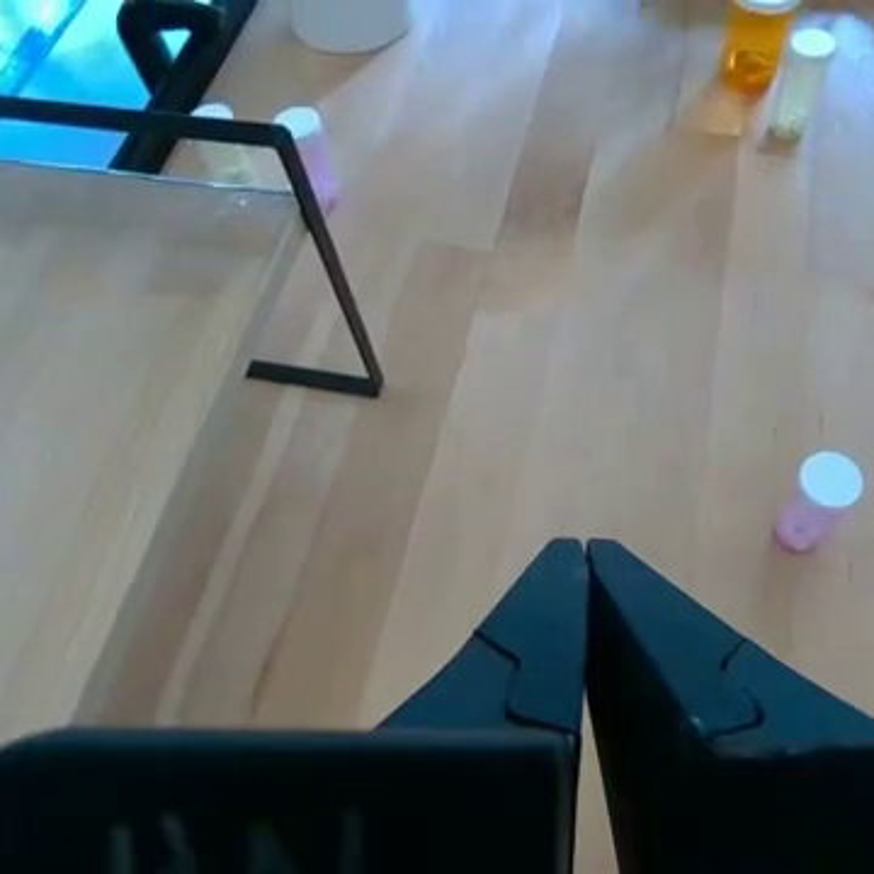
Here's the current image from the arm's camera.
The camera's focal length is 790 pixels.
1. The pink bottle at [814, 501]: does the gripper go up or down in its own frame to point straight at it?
Down
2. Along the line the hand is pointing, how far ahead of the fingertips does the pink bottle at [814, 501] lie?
About 8.2 inches
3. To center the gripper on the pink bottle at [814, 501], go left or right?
Right
